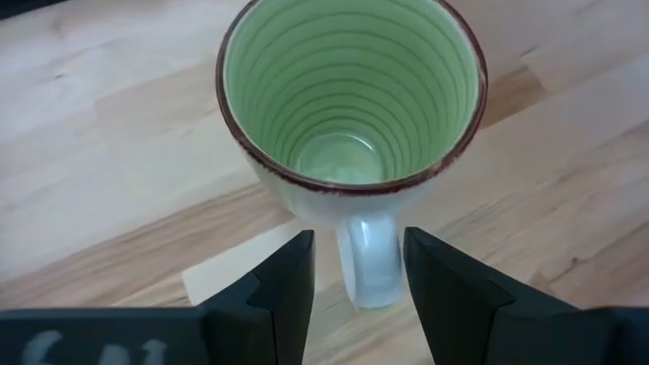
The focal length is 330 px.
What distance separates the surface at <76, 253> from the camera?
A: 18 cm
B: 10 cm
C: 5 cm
A
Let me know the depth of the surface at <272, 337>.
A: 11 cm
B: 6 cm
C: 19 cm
B
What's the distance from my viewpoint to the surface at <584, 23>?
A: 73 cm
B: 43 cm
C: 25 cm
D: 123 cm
C
